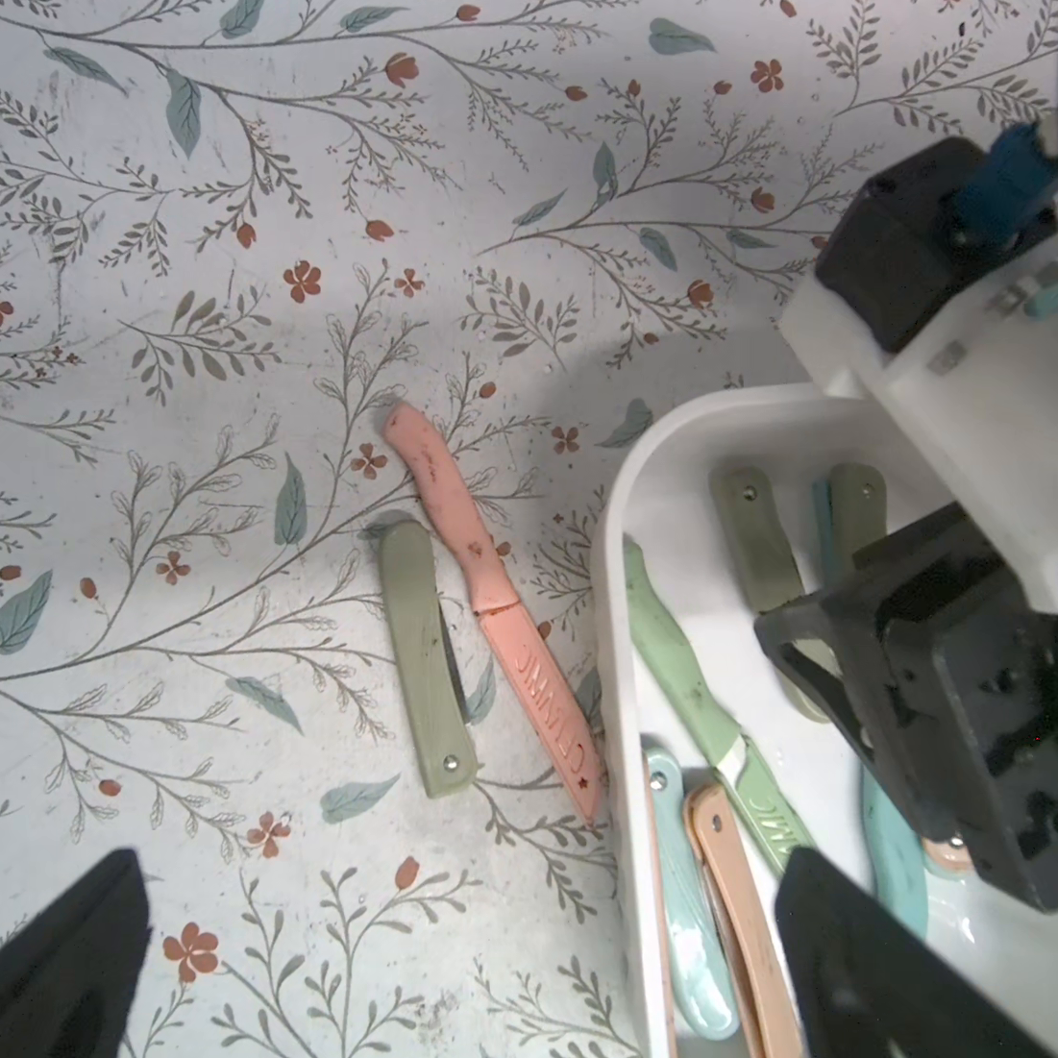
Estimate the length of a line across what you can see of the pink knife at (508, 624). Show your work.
True span ≈ 16.8 cm
Edge pixels: (397, 405), (600, 806)
Span in pixels = sqrt((600 - 397)^2 + (806 - 405)^2) = 449 px
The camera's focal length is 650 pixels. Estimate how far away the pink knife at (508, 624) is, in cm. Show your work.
Distance from the camera = focal length * true span / span in pixels = 650 * 16.8 / 449 = 24.3 cm
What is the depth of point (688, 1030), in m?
0.235
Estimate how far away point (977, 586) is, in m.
0.144
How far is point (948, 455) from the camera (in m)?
0.142
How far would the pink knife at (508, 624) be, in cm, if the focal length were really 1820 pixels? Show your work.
Distance from the camera = focal length * true span / span in pixels = 1820 * 16.8 / 449 = 68.1 cm
